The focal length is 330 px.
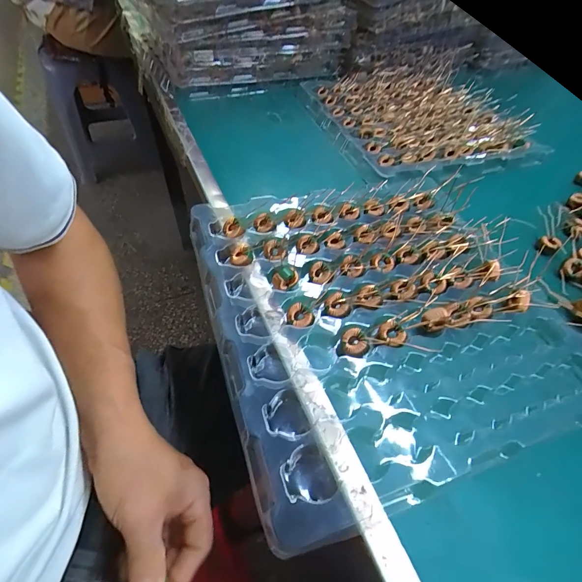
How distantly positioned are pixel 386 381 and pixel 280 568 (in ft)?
2.291

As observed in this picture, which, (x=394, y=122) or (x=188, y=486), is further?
(x=394, y=122)

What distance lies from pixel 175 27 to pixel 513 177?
0.514 m

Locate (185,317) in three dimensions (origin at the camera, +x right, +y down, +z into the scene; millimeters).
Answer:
(-358, 91, 1135)

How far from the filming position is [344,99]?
0.570m

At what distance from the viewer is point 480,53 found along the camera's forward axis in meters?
0.700

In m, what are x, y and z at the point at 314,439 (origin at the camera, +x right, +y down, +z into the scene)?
(0.015, 0.098, 0.220)

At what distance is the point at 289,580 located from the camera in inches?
27.46

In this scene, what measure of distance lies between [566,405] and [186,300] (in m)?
1.076

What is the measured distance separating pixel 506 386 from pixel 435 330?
65mm

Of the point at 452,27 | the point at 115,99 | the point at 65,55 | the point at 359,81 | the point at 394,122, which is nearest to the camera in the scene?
the point at 394,122

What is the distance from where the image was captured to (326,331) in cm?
26.9

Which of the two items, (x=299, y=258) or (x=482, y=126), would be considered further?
(x=482, y=126)

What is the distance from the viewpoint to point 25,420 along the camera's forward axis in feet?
0.726

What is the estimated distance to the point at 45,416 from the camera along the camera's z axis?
0.235 m

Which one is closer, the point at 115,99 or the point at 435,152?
the point at 435,152

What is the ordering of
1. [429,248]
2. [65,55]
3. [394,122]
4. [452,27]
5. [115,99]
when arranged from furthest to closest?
1. [115,99]
2. [65,55]
3. [452,27]
4. [394,122]
5. [429,248]

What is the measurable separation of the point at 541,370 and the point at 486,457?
0.314 ft

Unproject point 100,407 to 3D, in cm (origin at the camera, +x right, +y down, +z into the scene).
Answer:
(-14.9, 9.1, 26.2)

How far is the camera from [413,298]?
29.3 cm

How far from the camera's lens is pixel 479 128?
51.6cm

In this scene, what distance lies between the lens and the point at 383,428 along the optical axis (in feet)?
0.738

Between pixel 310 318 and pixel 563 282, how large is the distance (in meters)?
0.280
